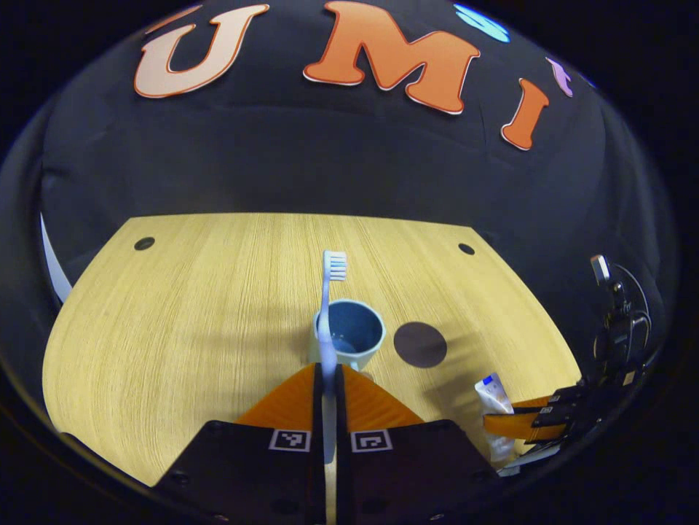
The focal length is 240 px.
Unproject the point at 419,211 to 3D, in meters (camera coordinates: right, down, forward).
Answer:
(0.198, -0.163, 0.622)

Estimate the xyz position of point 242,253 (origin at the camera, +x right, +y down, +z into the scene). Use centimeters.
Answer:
(-21.1, -2.1, 42.7)

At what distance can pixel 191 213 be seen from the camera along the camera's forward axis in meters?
0.473

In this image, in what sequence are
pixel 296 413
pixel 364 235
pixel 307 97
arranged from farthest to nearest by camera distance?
pixel 364 235 → pixel 307 97 → pixel 296 413

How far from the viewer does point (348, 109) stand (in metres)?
0.379

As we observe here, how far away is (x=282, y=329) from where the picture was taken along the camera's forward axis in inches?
12.51

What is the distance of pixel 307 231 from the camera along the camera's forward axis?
0.523m

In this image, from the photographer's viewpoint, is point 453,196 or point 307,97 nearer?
point 307,97

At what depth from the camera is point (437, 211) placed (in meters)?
0.636

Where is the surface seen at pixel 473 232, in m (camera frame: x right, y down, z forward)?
(0.426, -0.114, 0.710)

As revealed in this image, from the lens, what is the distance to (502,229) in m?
0.754

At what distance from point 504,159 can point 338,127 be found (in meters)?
0.512

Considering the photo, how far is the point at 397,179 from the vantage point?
0.533 m

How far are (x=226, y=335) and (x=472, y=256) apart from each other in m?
0.616

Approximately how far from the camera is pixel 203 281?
0.351 m

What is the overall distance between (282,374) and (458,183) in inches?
25.64

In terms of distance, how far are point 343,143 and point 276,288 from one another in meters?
0.363

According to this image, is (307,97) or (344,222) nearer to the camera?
(307,97)

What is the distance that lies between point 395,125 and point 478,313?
0.482 m

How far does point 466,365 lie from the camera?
0.317 metres

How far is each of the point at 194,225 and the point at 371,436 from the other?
0.578 metres

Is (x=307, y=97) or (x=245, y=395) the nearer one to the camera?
(x=245, y=395)

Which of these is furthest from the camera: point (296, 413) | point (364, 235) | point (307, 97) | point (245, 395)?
point (364, 235)
